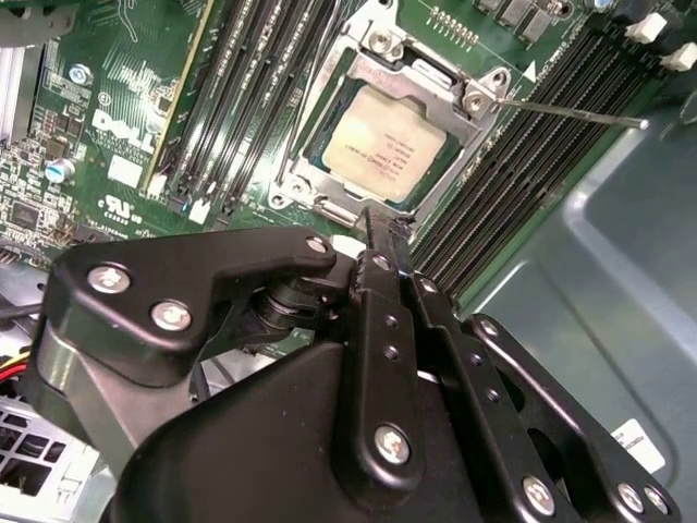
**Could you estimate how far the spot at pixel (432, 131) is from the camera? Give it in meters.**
Approx. 0.181 meters

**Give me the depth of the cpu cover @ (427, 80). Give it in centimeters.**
Approx. 17.1 centimeters

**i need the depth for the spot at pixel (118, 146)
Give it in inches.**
Approx. 7.4 inches

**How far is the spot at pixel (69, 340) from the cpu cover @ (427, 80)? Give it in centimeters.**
Approx. 15.4 centimeters

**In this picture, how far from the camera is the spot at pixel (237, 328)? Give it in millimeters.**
Approx. 103 millimeters

